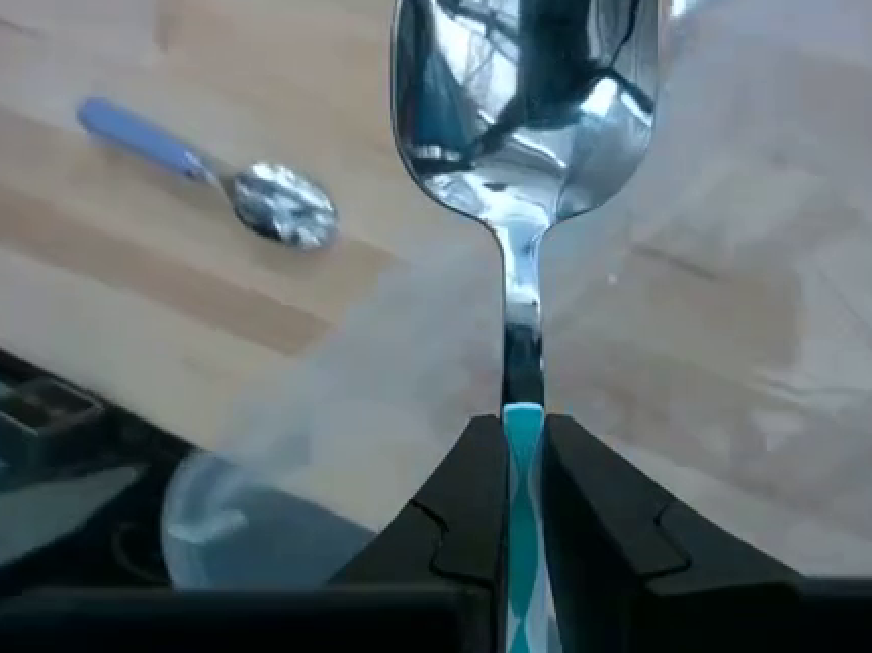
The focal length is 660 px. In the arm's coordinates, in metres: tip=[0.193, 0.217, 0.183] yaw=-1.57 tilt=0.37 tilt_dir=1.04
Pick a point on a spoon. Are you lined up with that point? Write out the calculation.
Spoon: at (284, 211)
Going straight down, the gripper lands at: (637, 313)
Error right in the picture ~ -0.173 m
Error up in the picture ~ 0.046 m
Picture right, in the arm's axes = (cos(yaw), sin(yaw)) = (cos(-1.57), sin(-1.57)) = (0.001, -1.000)
Picture up, in the arm's axes = (-sin(yaw), cos(yaw)) = (1.000, 0.001)
Move = error right * picture right + error up * picture up = -0.173 * (0.001, -1.000) + 0.046 * (1.000, 0.001) = (0.046, 0.173) m
Target = tip + move = (0.193, 0.217) + (0.046, 0.173) = (0.239, 0.390) m
Length of the move = sqrt(0.046**2 + 0.173**2) = 0.179 m
Lined up (within 0.02 m)? 0.179 >= 0.02, so no
